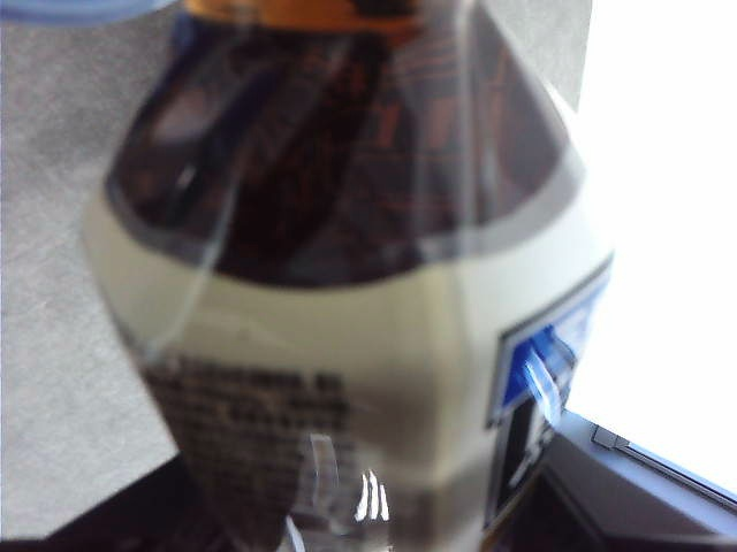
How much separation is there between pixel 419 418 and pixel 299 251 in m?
0.052

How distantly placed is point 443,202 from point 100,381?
0.568ft

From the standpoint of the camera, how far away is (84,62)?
17.8 centimetres

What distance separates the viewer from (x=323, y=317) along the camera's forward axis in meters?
0.076

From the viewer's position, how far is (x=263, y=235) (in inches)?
4.21

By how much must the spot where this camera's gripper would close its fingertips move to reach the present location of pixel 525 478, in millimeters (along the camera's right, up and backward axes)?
(24, -4, 36)

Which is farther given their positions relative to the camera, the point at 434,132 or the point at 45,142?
the point at 434,132

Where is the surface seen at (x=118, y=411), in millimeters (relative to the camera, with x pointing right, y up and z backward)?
(-125, -66, -251)

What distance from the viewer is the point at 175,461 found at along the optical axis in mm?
86

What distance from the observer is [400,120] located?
7.24 inches

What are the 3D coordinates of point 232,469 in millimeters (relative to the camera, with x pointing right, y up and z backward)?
(-22, -30, -80)

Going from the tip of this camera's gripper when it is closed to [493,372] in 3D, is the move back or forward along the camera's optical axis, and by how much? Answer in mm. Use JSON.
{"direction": "back", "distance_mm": 28}

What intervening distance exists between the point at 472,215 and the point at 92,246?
0.150 metres

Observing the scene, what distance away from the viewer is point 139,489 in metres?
0.078

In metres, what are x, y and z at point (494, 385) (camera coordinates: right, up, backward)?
(0.020, -0.020, -0.091)

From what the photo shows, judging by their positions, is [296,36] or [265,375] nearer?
[265,375]

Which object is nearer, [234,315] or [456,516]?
[456,516]

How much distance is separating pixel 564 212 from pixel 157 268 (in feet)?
0.885

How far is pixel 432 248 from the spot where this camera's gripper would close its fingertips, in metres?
0.047

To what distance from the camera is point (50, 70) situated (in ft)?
0.558

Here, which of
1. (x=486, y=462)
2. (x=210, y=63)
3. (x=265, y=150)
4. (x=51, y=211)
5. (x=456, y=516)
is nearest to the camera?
(x=456, y=516)

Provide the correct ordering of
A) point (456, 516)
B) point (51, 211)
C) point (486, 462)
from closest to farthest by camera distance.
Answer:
point (456, 516) → point (486, 462) → point (51, 211)

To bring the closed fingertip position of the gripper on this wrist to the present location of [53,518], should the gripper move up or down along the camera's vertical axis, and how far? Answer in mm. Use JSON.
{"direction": "down", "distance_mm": 85}

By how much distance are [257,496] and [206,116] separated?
104mm

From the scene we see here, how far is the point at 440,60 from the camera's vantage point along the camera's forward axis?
229 mm

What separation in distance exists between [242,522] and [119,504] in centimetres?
1.8

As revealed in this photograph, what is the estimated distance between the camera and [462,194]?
7.98 inches
